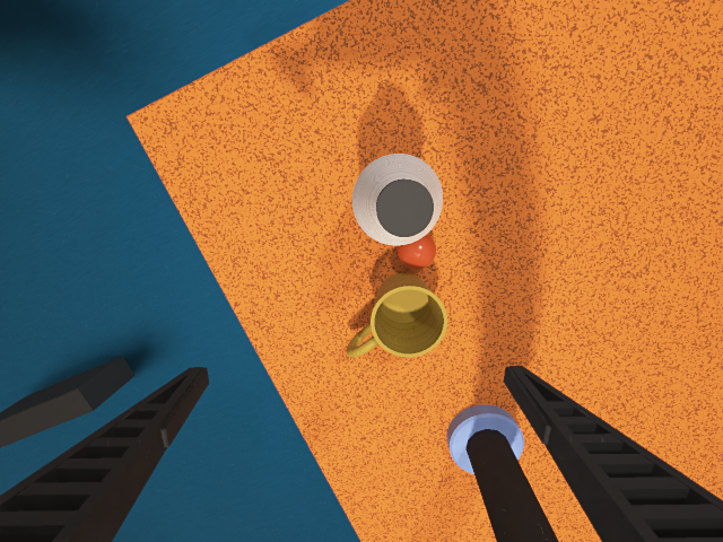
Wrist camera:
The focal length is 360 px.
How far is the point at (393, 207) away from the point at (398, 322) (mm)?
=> 241 millimetres.
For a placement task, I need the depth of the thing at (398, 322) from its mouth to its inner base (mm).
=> 62 millimetres.
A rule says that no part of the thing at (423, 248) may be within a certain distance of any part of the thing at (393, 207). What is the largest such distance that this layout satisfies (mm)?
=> 15 millimetres.
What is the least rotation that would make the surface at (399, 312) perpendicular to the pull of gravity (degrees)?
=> 0°.
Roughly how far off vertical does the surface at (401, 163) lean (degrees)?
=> 24°.
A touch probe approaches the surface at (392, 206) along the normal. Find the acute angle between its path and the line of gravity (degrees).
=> 0°.
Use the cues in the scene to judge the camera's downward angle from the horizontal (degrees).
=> 75°.
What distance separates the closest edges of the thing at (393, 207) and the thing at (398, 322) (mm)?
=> 52 millimetres.
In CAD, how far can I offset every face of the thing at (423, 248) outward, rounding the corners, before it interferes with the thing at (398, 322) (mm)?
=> 9 millimetres.
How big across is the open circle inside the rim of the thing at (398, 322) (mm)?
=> 66 millimetres.
